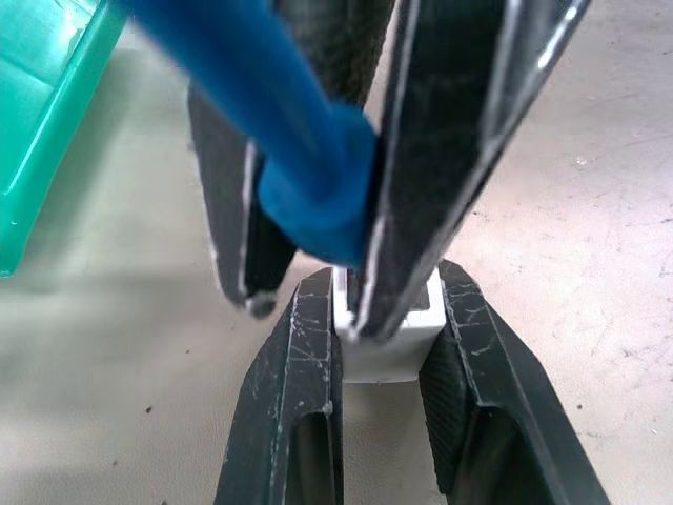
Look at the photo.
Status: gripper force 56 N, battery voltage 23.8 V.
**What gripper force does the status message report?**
56 N

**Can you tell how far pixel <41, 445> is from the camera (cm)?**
8.9 centimeters.

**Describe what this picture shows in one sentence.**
Two pairs of dark gripper jaws meet over a pale, scuffed surface, one pair around a blue rod-like object and the other around a small white block, with part of a green item in the corner.

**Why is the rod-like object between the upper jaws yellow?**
It isn't yellow; the rod-like object there is blue.

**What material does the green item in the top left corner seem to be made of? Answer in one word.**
Plastic

